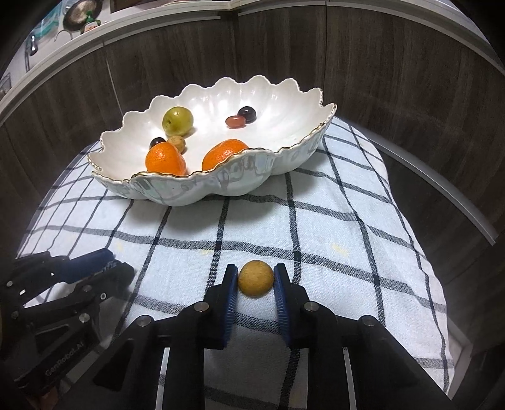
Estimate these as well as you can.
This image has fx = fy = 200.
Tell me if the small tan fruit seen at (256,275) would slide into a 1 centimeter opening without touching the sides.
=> no
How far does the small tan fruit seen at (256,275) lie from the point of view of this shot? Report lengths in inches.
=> around 4.4 inches
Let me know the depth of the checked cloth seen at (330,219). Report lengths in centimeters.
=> around 15.2 centimeters
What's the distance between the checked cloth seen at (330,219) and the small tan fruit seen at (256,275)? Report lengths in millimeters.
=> around 80 millimeters
